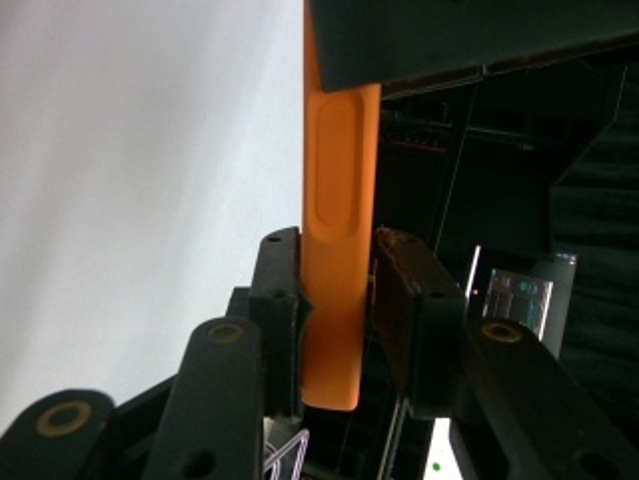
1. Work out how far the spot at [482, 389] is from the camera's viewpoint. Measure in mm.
64 millimeters
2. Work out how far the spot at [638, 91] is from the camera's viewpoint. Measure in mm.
2237 millimeters
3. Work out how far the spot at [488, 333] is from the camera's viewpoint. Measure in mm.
73 millimeters
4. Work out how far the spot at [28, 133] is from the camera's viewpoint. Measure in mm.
137 millimeters
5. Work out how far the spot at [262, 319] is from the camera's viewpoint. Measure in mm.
76 millimeters
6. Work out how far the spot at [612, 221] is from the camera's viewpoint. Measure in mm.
2163 millimeters
